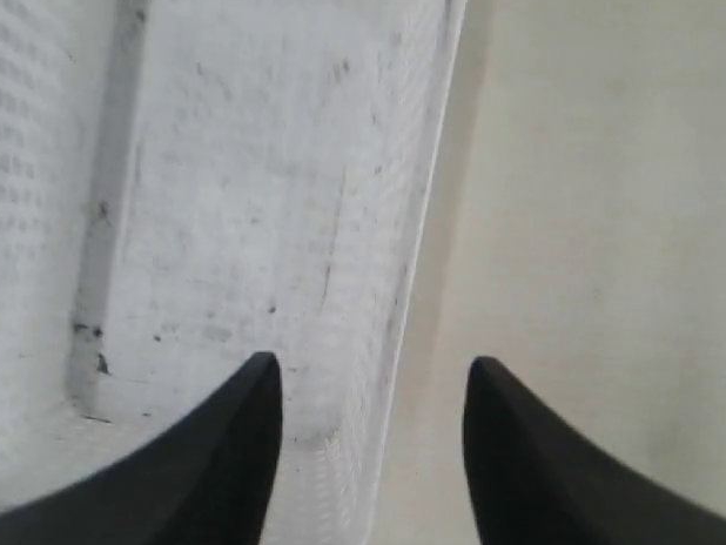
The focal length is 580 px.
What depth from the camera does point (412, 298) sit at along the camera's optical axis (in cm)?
27.3

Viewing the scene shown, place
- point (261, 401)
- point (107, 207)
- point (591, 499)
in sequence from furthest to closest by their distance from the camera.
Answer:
point (107, 207) > point (261, 401) > point (591, 499)

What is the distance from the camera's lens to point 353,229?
0.27m

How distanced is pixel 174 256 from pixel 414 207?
112 millimetres

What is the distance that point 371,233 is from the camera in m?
0.27

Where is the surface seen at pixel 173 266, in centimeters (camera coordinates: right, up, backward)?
(-8.6, 0.3, -26.3)

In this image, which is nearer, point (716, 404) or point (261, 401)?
point (261, 401)

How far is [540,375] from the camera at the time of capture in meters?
0.28

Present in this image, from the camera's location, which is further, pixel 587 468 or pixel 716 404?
pixel 716 404

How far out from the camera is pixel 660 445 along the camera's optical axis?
0.29 m

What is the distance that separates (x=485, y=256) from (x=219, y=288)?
12.5 centimetres

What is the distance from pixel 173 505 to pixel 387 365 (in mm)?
215

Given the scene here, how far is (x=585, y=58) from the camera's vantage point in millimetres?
264

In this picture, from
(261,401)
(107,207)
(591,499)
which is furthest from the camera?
(107,207)

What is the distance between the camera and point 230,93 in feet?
0.83

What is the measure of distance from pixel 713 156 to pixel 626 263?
0.209ft

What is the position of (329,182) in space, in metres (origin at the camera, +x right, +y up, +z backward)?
(-0.015, 0.041, -0.263)

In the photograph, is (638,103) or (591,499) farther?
(638,103)

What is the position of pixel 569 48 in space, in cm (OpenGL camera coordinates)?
(9.4, 10.2, -26.3)

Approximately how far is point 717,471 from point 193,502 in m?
0.30

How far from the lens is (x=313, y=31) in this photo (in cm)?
25.3

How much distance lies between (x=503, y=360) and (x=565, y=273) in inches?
1.99

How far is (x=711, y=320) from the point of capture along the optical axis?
0.28 metres
